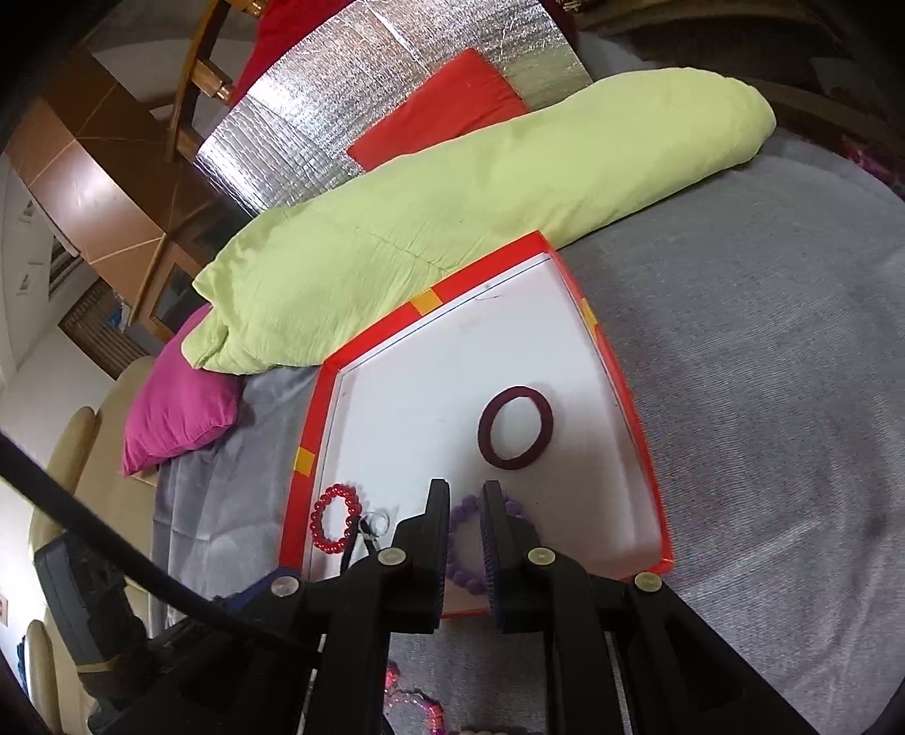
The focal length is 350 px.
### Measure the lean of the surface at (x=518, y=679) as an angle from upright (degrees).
About 90°

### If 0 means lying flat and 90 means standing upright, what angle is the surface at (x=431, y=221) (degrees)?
About 64°

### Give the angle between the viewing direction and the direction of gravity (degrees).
About 55°

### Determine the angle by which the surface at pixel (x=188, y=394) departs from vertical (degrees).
About 48°

